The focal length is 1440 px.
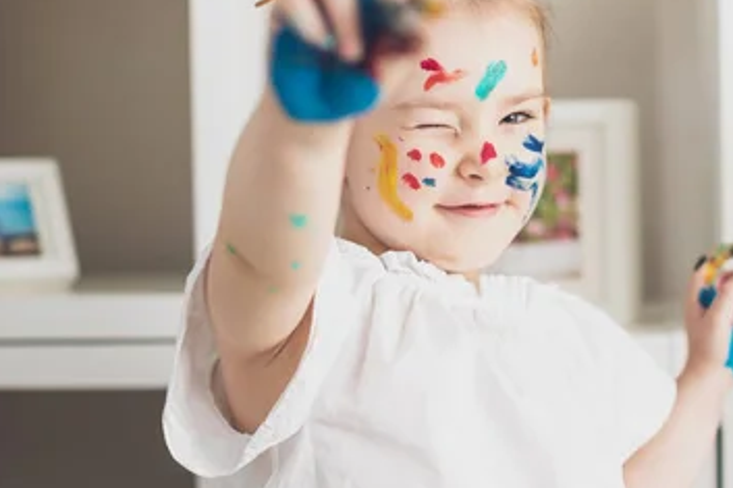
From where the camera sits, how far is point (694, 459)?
1.15 metres

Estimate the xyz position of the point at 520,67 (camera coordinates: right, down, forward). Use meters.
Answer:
(0.10, -0.12, 0.96)

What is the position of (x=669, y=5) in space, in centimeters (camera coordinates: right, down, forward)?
(36, -28, 169)

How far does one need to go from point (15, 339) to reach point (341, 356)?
1.78ft

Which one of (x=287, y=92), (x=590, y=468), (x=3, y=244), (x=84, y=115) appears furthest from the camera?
(x=84, y=115)

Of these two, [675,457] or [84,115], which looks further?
[84,115]

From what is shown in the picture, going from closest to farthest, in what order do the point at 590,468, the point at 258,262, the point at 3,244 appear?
the point at 258,262 → the point at 590,468 → the point at 3,244

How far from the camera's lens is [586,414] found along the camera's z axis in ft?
3.27

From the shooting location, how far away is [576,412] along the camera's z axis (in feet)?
3.23

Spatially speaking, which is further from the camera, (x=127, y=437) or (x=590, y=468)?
(x=127, y=437)

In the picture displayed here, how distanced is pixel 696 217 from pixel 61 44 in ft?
2.63

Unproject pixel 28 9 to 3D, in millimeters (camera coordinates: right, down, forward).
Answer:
(-414, -288, 1788)

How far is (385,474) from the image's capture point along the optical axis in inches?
36.0

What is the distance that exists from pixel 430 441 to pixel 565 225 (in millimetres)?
578

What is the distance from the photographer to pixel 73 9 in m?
1.78

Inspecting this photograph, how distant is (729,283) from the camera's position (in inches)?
48.3

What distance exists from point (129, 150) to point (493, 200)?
35.7 inches

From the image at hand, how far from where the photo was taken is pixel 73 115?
1796mm

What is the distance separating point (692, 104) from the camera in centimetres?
169

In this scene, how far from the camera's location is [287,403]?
34.0 inches

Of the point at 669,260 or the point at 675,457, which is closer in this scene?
the point at 675,457

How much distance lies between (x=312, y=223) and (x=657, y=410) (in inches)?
18.8

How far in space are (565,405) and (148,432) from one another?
923mm
